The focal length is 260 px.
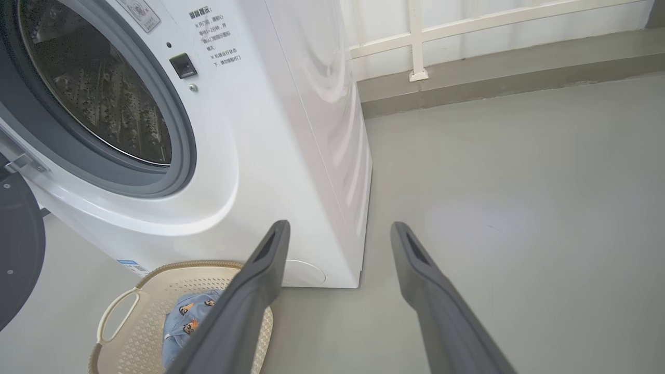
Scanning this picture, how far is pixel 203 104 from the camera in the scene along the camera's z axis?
28.0cm

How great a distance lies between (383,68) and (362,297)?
2.943 ft

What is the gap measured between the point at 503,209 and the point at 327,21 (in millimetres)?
505

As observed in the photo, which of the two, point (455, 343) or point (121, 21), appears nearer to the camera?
point (455, 343)

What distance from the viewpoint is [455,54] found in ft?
3.329

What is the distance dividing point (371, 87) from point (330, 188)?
79.7cm

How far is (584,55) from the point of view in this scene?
2.585 ft

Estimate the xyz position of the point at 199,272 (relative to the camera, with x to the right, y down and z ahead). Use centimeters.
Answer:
(-26.6, 16.9, 51.0)

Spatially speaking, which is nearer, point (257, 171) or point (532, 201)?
point (257, 171)

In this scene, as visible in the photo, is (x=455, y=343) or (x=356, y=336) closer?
(x=455, y=343)

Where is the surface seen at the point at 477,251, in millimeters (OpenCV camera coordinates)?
(276, 121, 486)

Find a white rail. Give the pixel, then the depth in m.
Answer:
(415, 41), 0.897 m

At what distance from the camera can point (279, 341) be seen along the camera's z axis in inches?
18.31

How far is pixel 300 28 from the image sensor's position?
30.0cm

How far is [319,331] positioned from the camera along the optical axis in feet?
1.497

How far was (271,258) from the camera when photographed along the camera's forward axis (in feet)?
0.270

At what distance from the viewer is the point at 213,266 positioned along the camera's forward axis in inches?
19.28

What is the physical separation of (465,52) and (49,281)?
171.2 centimetres

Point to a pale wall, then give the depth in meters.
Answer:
(521, 34), 0.926 meters
